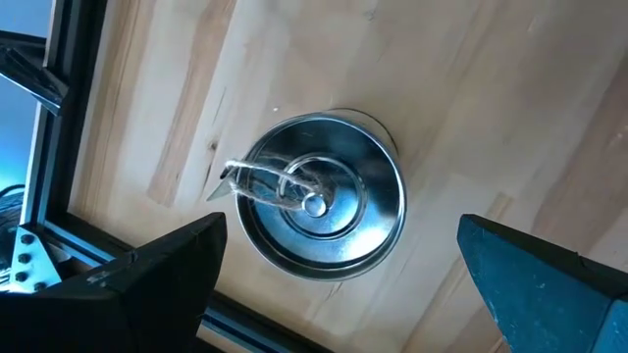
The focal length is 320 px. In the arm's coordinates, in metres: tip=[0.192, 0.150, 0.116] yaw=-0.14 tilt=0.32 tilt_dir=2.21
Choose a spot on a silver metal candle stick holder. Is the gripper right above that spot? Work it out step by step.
Silver metal candle stick holder: at (324, 208)
Where the gripper would land: (356, 213)
Error right in the picture ≈ -0.014 m
Error up in the picture ≈ 0.003 m
Picture right, in the arm's axes = (cos(yaw), sin(yaw)) = (cos(-0.14), sin(-0.14)) = (0.990, -0.140)
Picture up, in the arm's axes = (-sin(yaw), cos(yaw)) = (0.140, 0.990)
Move = error right · picture right + error up · picture up = -0.014 · (0.990, -0.140) + 0.003 · (0.140, 0.990) = (-0.013, 0.005) m
New position = tip + move = (0.192, 0.150) + (-0.013, 0.005) = (0.179, 0.155) m
Distance to move = √((-0.013)² + 0.005²) = 0.014 m
Lined up (within 0.02 m)? 0.014 < 0.02, so yes
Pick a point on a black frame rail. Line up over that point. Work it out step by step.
Black frame rail: at (59, 108)
Where the gripper would land: (356, 213)
Error right in the picture ≈ -0.224 m
Error up in the picture ≈ 0.057 m
Picture right, in the arm's axes = (cos(yaw), sin(yaw)) = (cos(-0.14), sin(-0.14)) = (0.990, -0.140)
Picture up, in the arm's axes = (-sin(yaw), cos(yaw)) = (0.140, 0.990)
Move = error right · picture right + error up · picture up = -0.224 · (0.990, -0.140) + 0.057 · (0.140, 0.990) = (-0.214, 0.088) m
New position = tip + move = (0.192, 0.150) + (-0.214, 0.088) = (-0.022, 0.238) m
Distance to move = √((-0.214)² + 0.088²) = 0.231 m
Lined up to begin with (within 0.02 m)? 0.231 ≥ 0.02, so no
